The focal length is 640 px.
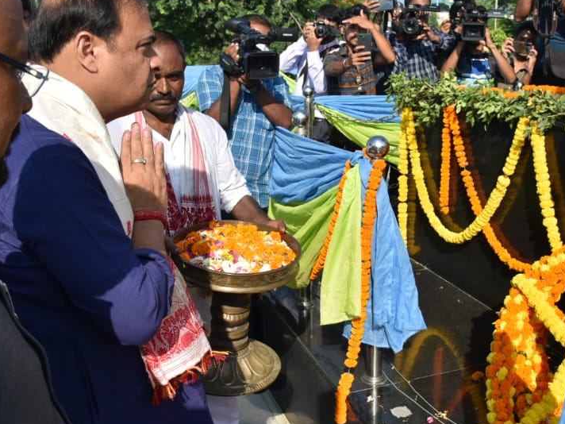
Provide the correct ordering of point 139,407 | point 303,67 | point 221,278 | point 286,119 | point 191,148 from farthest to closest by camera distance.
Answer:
point 303,67
point 286,119
point 191,148
point 221,278
point 139,407

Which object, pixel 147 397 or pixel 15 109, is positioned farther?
pixel 147 397

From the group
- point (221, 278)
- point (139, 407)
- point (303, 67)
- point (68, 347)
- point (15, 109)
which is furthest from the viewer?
point (303, 67)

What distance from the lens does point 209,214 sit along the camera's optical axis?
295cm

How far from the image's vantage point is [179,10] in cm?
1444

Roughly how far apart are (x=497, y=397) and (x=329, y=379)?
87 centimetres

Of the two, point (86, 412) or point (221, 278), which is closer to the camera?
point (86, 412)

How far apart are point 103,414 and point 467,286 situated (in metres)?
3.00

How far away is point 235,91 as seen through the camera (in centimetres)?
454

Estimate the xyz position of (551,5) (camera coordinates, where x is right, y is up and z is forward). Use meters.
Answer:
(2.03, 1.56, 4.67)

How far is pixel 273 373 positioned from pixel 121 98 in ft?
4.65

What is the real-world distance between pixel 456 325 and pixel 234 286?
1922 millimetres

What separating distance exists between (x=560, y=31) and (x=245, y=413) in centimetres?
344

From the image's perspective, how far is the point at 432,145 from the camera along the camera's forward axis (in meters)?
4.54

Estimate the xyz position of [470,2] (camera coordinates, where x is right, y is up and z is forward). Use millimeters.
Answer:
(1541, 1717, 5128)

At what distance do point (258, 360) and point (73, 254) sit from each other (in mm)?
1465

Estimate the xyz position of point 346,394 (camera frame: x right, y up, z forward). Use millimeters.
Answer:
(295, -834, 2910)

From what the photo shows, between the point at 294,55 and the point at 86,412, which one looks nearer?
the point at 86,412

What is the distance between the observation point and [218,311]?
2.64 meters

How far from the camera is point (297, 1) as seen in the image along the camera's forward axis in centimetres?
1429

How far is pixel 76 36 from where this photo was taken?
1.68 metres

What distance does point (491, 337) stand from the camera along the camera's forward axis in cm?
352

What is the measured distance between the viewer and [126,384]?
1.81m
